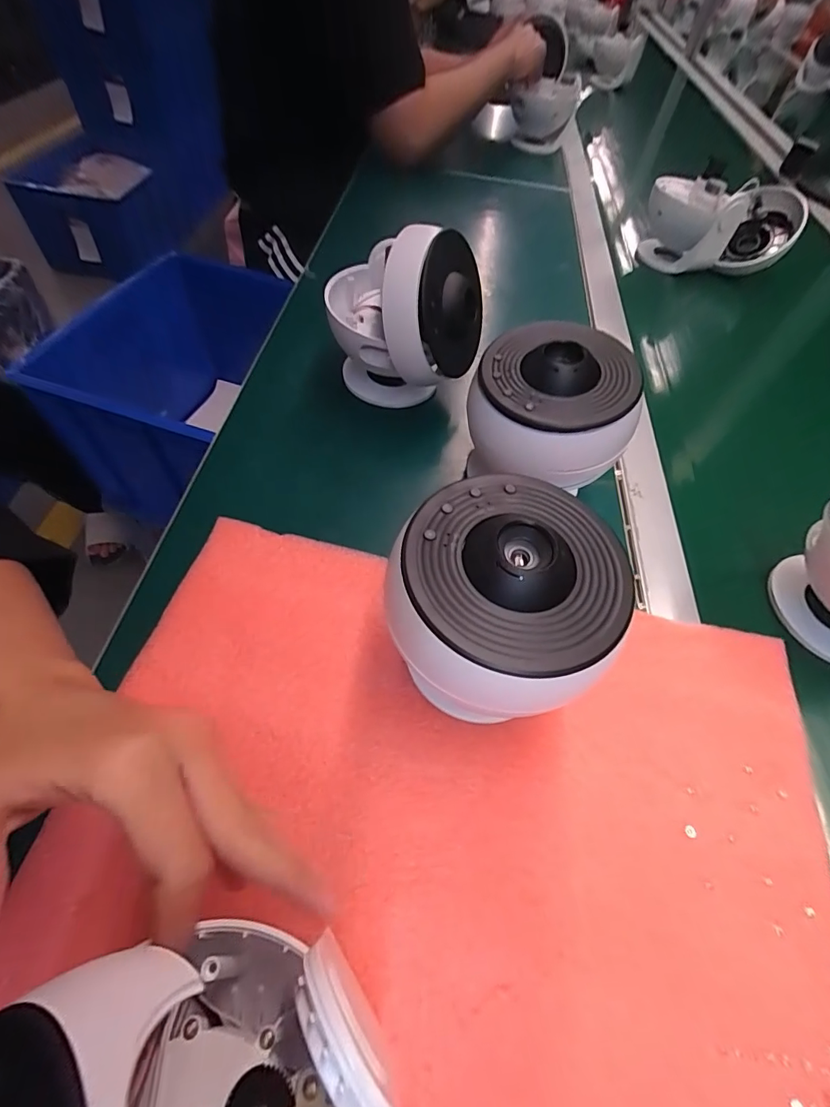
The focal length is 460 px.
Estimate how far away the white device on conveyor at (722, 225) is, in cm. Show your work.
Edges: (647, 219), (807, 223)
Real size ≈ 21.1 cm
Size in the image = √((807 - 647)² + (223 - 219)²) = 160 px
Depth = focal length · real size / size in the image = 460 · 21.1 / 160 = 60.7 cm
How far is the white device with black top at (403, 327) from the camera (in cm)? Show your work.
Edges: (406, 226), (406, 409)
Real size ≈ 15.7 cm
Size in the image = 409 - 226 = 183 px
Depth = focal length · real size / size in the image = 460 · 15.7 / 183 = 39.5 cm
